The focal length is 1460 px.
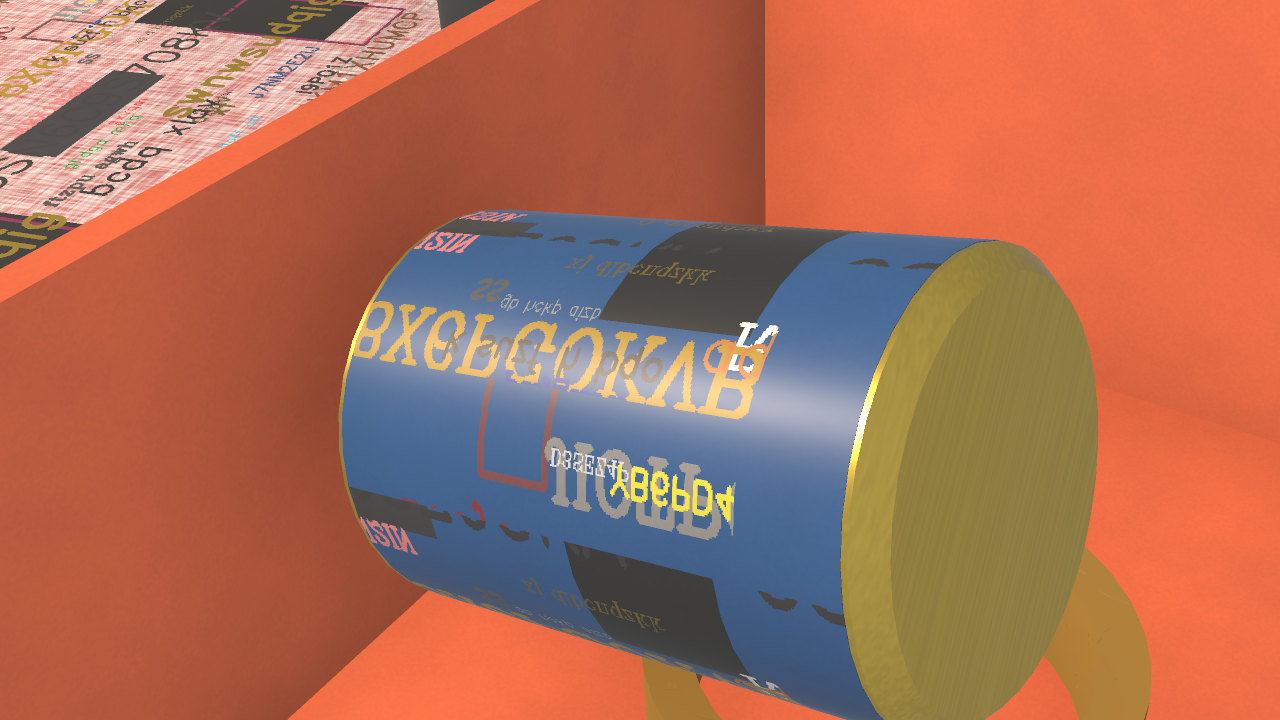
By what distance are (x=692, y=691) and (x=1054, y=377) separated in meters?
0.09

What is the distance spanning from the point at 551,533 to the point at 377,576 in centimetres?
9.8

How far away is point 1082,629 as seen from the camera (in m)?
0.28

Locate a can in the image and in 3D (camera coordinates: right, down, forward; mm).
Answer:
(735, 448), at (13, 12, 198)

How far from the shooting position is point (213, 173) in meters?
0.24

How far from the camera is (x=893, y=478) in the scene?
0.19m

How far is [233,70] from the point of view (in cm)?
56.9

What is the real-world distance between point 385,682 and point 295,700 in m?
0.02

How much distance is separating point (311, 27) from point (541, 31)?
1.083 feet

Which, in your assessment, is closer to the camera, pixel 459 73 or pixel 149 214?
pixel 149 214

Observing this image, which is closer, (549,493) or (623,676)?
(549,493)

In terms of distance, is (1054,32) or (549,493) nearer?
(549,493)

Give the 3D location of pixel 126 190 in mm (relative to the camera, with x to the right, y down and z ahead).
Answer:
(-173, -57, 493)

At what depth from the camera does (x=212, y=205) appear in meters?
0.24

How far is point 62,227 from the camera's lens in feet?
1.56

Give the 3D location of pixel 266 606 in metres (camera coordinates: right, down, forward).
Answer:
(-0.072, 0.047, 0.281)

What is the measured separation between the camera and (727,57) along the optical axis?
0.36 meters

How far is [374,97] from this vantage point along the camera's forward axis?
26.4 centimetres
